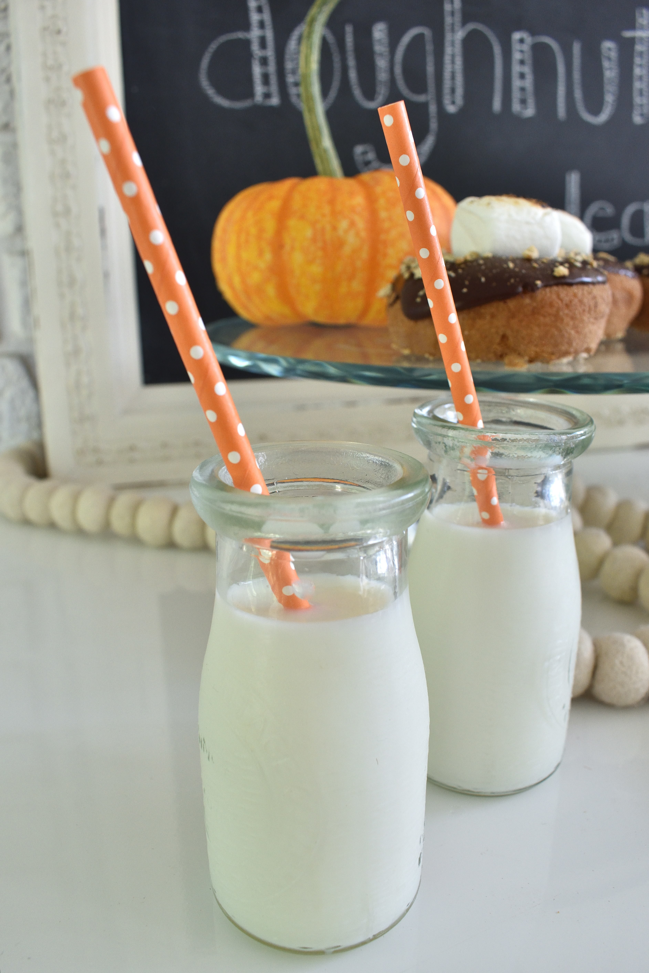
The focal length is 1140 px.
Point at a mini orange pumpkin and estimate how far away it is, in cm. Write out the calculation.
Pixel: (317, 247)
Opposite edges: (214, 272), (452, 214)
Span in pixels = √((452 − 214)² + (272 − 214)²) = 245 px
Physical span ≈ 10.0 cm
Depth = focal length × physical span ÷ span in pixels = 1140 × 10.0 ÷ 245 = 46.5 cm
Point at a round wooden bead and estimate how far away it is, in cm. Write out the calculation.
Pixel: (583, 664)
Opposite edges: (580, 695), (585, 629)
Span in pixels = √((585 − 580)² + (695 − 629)²) = 66 px
Physical span ≈ 2.0 cm
Depth = focal length × physical span ÷ span in pixels = 1140 × 2.0 ÷ 66 = 34.5 cm
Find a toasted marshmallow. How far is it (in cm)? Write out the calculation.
Pixel: (504, 227)
Opposite edges: (452, 225), (560, 230)
Span in pixels = √((560 − 452)² + (230 − 225)²) = 108 px
Physical span ≈ 3.5 cm
Depth = focal length × physical span ÷ span in pixels = 1140 × 3.5 ÷ 108 = 36.9 cm
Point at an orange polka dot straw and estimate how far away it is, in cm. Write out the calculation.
Pixel: (177, 305)
Opposite edges: (88, 71), (294, 604)
Span in pixels = √((294 − 88)² + (604 − 71)²) = 571 px
Physical span ≈ 11.9 cm
Depth = focal length × physical span ÷ span in pixels = 1140 × 11.9 ÷ 571 = 23.8 cm
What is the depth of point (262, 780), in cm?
25.0
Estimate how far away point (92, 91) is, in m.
0.22
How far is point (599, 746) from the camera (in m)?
0.33
